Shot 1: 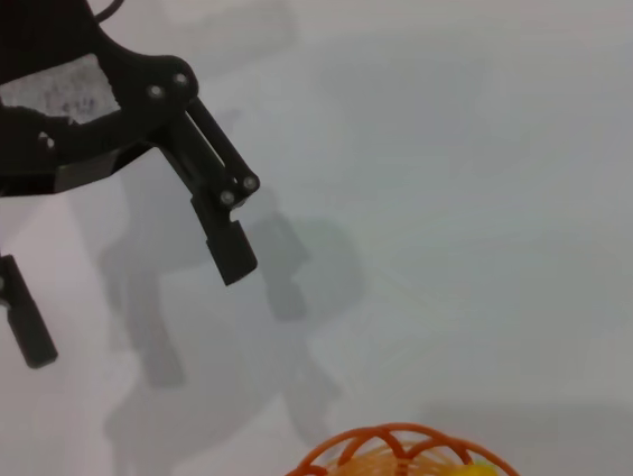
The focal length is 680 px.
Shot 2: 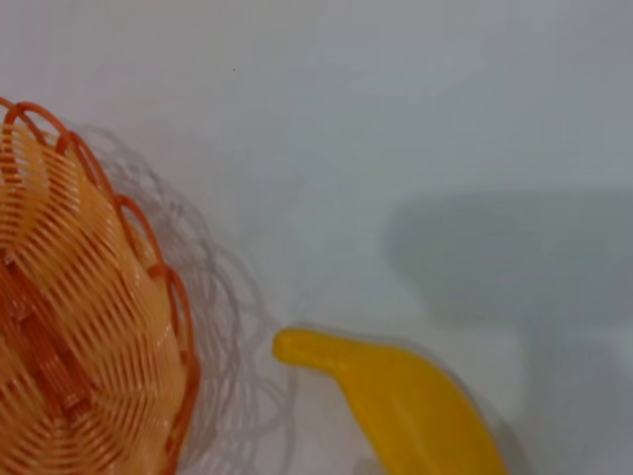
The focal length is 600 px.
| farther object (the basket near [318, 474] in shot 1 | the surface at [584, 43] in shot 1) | The surface at [584, 43] in shot 1. |
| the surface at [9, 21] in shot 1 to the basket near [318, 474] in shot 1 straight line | 18.4 cm. |
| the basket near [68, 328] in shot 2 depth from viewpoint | 22.9 cm. |
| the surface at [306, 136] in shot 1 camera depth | 38.1 cm. |
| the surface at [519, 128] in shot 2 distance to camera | 24.4 cm. |
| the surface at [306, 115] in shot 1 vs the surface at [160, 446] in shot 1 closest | The surface at [160, 446] in shot 1. |
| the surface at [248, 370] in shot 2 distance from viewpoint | 22.2 cm. |
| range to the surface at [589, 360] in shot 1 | 31.2 cm. |
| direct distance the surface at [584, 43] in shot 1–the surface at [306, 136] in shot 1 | 18.9 cm. |
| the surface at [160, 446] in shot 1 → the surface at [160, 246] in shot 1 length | 10.0 cm. |
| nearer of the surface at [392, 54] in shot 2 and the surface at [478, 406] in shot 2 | The surface at [478, 406] in shot 2. |
